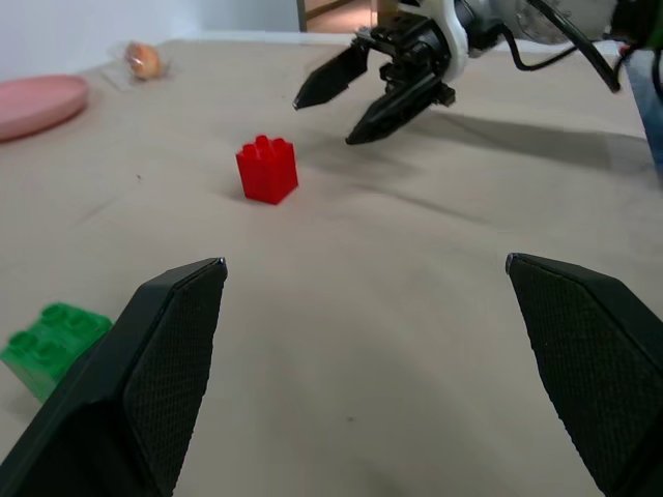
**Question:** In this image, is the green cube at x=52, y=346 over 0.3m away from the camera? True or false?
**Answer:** false

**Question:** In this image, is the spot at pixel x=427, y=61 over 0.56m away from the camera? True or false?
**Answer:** false

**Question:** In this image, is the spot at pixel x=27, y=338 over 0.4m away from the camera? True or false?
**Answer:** false

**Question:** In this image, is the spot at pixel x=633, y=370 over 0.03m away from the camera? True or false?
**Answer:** true

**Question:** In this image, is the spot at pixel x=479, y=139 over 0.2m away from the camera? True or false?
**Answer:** true

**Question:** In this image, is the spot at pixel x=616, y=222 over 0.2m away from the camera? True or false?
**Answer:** true

